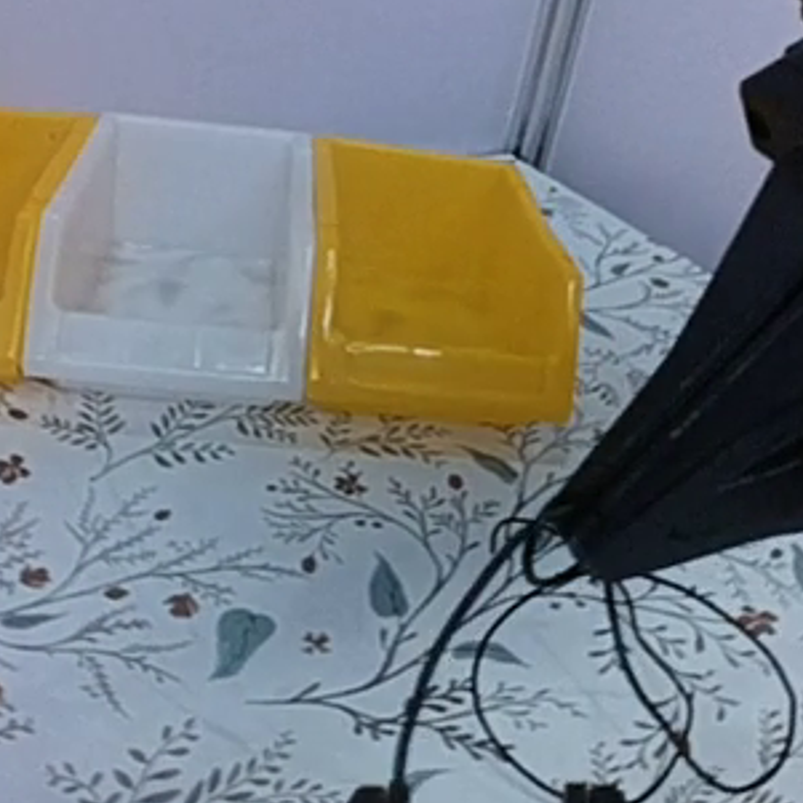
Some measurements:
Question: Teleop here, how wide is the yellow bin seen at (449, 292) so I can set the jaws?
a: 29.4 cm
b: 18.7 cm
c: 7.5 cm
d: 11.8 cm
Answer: d

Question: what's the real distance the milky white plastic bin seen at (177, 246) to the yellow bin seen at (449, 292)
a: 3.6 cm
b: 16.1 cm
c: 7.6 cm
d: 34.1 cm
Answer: b

